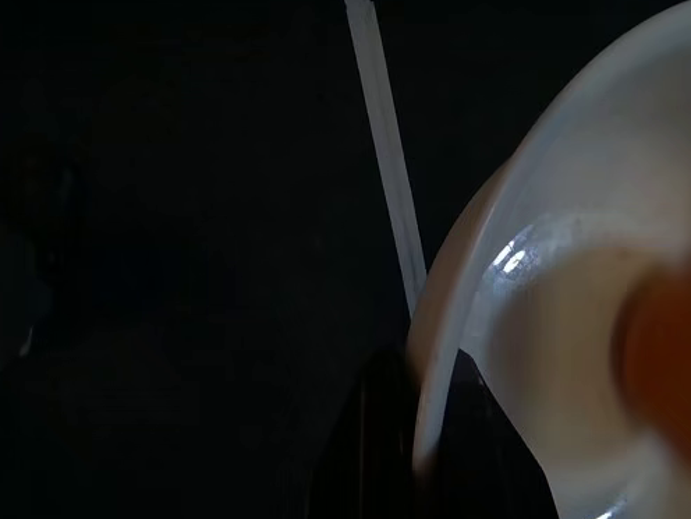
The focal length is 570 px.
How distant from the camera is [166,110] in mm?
606

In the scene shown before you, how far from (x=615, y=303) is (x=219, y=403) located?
0.568 meters

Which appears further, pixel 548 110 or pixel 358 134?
pixel 358 134

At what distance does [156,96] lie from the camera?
60.3 cm

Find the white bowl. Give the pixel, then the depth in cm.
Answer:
(609, 355), 13.6 cm

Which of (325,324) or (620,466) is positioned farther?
(325,324)

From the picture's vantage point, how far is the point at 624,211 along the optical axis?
0.428ft

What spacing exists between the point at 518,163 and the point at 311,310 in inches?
22.81

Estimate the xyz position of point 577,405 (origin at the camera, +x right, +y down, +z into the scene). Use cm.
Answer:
(5.5, 3.5, 13.3)

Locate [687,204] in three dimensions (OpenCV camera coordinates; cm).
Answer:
(8.2, -1.3, 13.2)

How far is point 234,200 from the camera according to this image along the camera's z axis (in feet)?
2.043

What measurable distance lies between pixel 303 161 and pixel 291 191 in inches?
1.41

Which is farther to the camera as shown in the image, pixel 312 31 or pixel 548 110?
pixel 312 31

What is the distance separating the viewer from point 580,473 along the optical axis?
0.437ft

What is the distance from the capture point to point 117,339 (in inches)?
24.56

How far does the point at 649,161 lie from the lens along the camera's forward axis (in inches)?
4.91

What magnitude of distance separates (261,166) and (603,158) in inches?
20.78

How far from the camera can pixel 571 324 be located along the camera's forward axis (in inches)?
5.18
